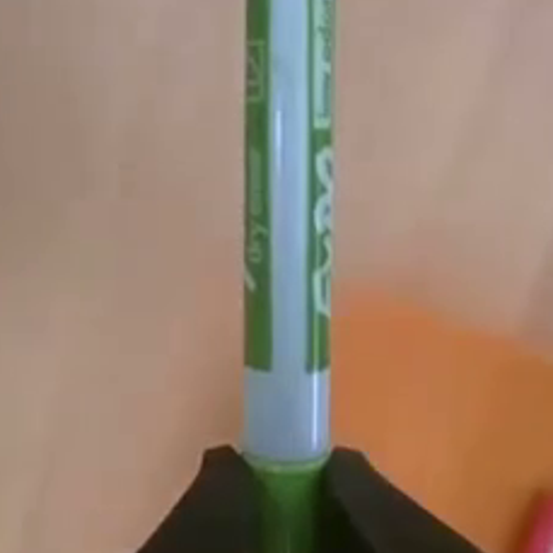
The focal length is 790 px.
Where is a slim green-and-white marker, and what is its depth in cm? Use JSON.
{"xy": [288, 78], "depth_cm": 9.5}
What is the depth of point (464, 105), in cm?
22.3
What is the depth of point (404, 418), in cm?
25.2
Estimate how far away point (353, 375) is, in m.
0.24
